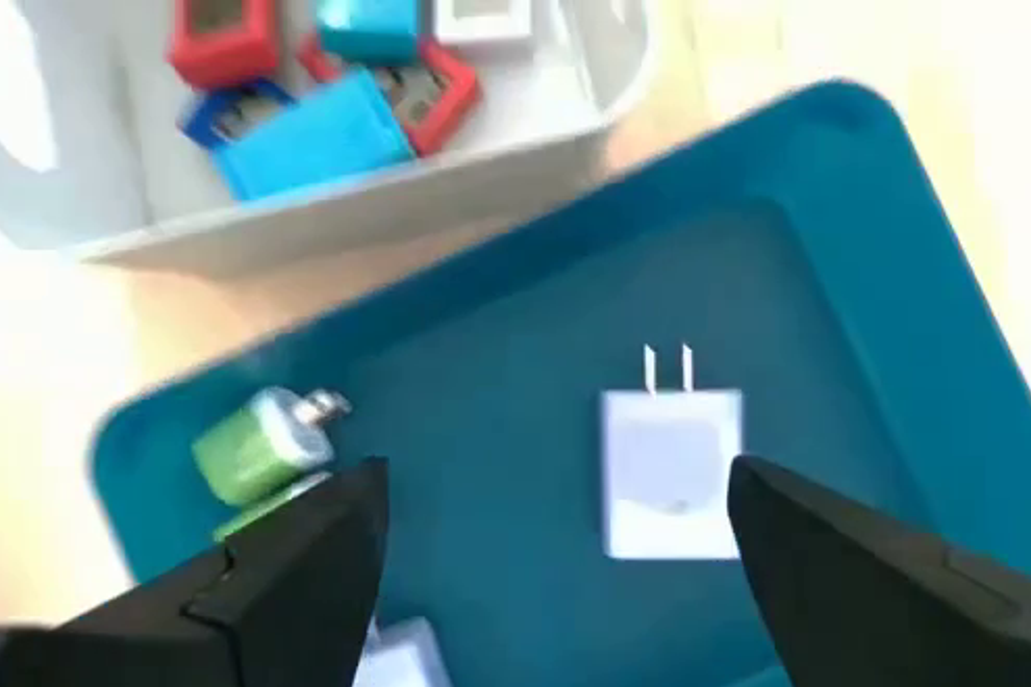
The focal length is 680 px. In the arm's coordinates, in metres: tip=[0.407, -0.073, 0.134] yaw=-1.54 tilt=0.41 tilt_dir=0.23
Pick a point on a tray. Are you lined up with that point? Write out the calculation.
Tray: pixel (842, 292)
Going straight down, the gripper lands at: (568, 436)
Offset right in the picture ≈ 0.098 m
Offset up in the picture ≈ 0.052 m
Picture right, in the arm's axes = (cos(yaw), sin(yaw)) = (cos(-1.54), sin(-1.54)) = (0.031, -1.000)
Picture up, in the arm's axes = (-sin(yaw), cos(yaw)) = (1.000, 0.031)
Move = offset right × picture right + offset up × picture up = 0.098 × (0.031, -1.000) + 0.052 × (1.000, 0.031) = (0.055, -0.096) m
Goal = tip + move = (0.407, -0.073) + (0.055, -0.096) = (0.462, -0.169) m
Length of the move = √(0.055² + (-0.096)²) = 0.111 m
Lined up (within 0.02 m)? 0.111 ≥ 0.02, so no
